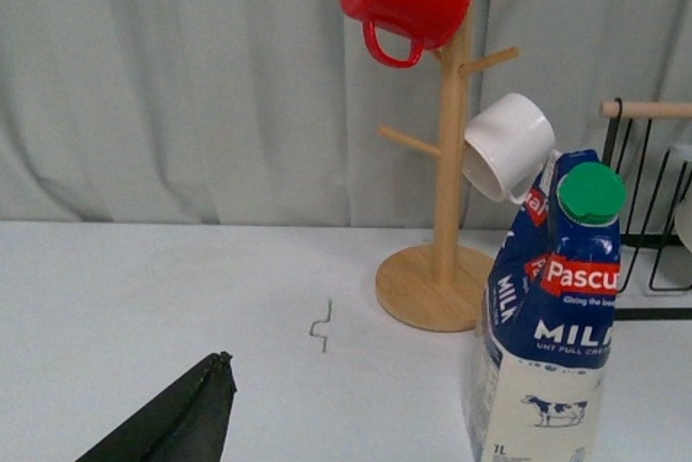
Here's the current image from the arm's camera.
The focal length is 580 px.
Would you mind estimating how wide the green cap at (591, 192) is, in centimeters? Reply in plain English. The green cap at (591, 192): about 3.1 cm.
